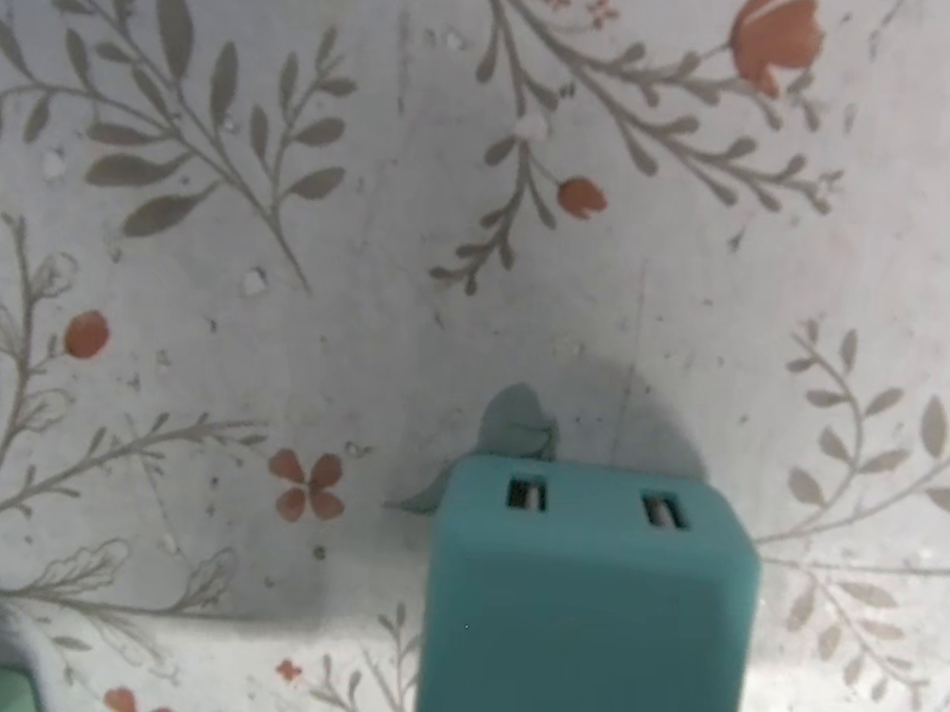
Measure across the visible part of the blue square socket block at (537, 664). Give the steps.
True span: about 3.8 cm
Opposite edges: (423, 649), (740, 691)
Span in the image = sqrt((740 - 423)^2 + (691 - 649)^2) = 320 px
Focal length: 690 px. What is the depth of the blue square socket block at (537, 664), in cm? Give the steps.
Depth = focal length * true span / span in the image = 690 * 3.8 / 320 = 8.2 cm
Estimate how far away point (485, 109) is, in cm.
9.2
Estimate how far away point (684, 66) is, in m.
0.09
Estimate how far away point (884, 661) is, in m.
0.11
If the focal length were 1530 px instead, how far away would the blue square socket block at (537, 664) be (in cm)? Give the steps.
Depth = focal length * true span / span in the image = 1530 * 3.8 / 320 = 18.2 cm
